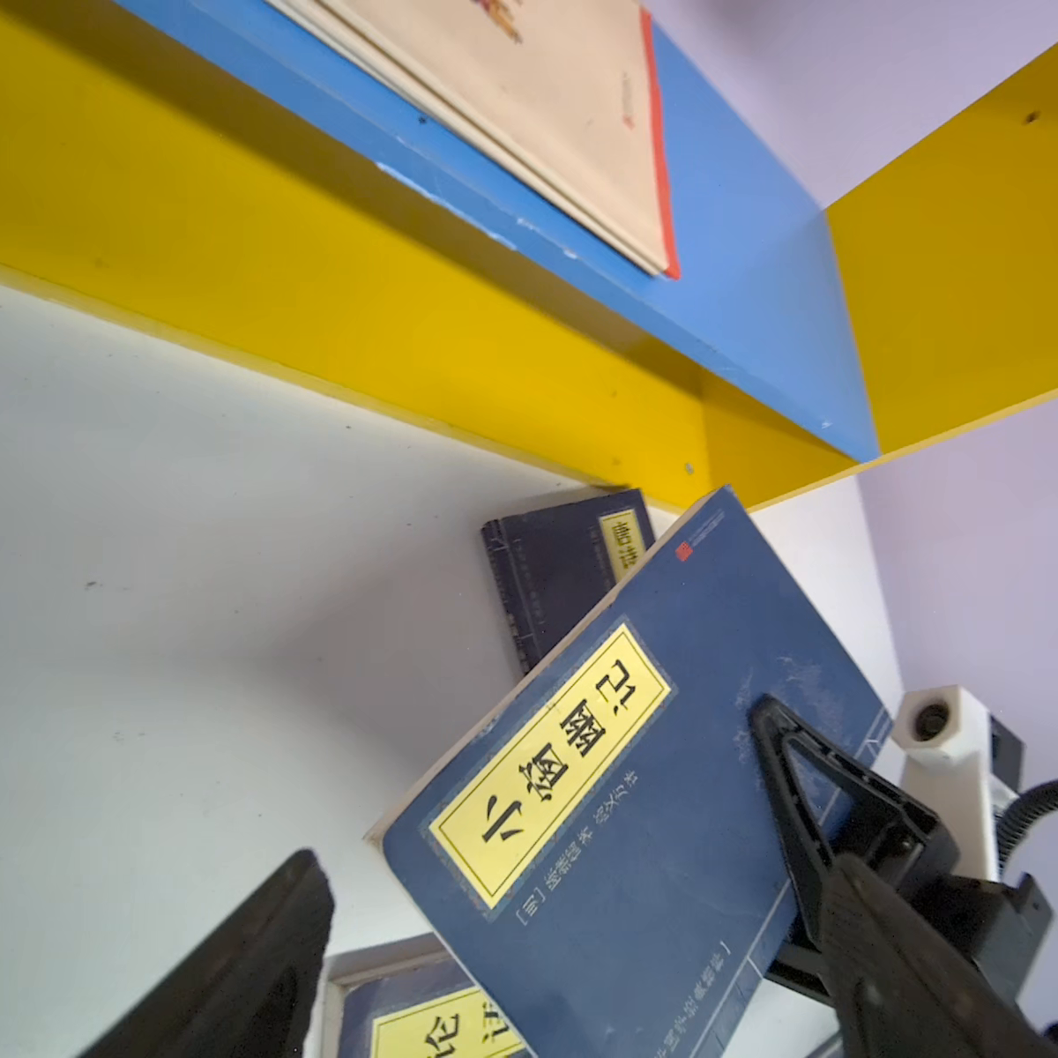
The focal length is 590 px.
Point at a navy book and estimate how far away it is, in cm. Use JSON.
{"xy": [584, 850], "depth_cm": 18.9}
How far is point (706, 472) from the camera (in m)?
0.50
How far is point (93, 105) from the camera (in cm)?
24.6
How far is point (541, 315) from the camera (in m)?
0.41
